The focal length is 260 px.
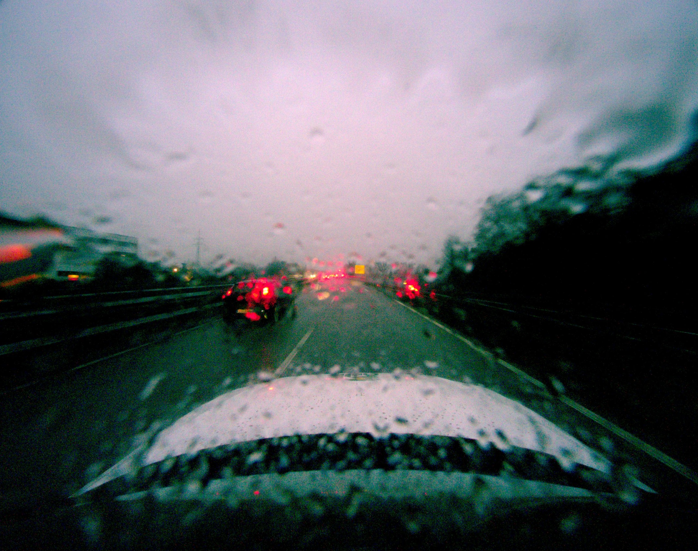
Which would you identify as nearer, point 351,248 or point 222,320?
point 222,320

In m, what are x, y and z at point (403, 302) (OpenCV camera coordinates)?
(2.55, 1.45, 13.35)

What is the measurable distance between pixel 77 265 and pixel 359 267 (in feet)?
256

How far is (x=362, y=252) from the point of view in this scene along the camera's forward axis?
69397 mm

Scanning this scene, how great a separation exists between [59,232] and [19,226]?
664 cm

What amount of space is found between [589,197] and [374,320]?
25.4m

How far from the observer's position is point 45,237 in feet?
224

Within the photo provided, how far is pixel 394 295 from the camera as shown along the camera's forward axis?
17.9 meters

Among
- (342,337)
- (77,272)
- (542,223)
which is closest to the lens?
(342,337)

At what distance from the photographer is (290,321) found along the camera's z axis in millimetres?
8854

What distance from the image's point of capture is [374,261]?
69.5 m

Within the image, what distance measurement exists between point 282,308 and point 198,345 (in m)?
3.60

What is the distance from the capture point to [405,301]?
45.9 ft

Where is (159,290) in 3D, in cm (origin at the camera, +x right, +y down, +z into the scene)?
(-620, 51, 834)

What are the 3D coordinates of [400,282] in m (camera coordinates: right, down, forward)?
(13.50, 2.38, 75.09)

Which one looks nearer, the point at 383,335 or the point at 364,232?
the point at 383,335

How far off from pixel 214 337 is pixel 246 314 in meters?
0.93

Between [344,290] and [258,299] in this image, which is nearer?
[258,299]

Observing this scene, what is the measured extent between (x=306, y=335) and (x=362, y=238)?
208 ft

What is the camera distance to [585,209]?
24.3 meters

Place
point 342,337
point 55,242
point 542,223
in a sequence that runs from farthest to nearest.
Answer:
point 55,242
point 542,223
point 342,337

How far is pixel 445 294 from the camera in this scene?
1039 cm

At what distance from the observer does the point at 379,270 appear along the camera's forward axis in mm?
69391
